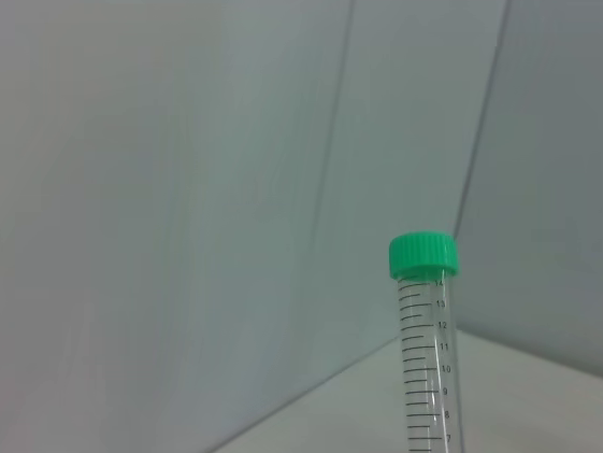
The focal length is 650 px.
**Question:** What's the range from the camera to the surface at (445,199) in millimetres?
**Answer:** 856 mm.

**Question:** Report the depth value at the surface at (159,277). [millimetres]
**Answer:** 433 mm.

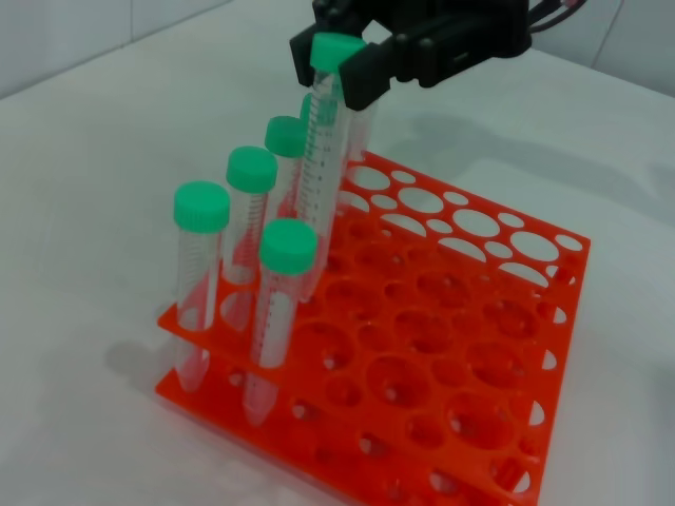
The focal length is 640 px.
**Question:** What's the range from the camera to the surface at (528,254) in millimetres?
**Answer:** 462 mm.

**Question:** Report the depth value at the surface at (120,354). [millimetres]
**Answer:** 316 mm.

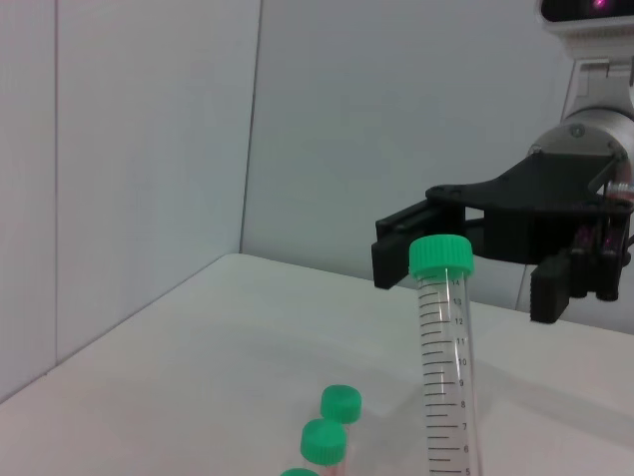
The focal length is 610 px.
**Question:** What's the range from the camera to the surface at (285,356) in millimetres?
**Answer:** 592 mm.

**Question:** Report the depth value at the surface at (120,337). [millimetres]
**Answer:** 584 mm.

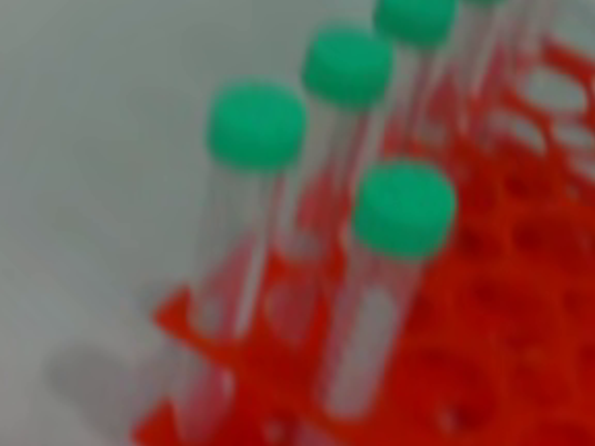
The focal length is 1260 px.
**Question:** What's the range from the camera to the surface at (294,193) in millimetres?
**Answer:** 307 mm.

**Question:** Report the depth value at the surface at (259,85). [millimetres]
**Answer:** 266 mm.

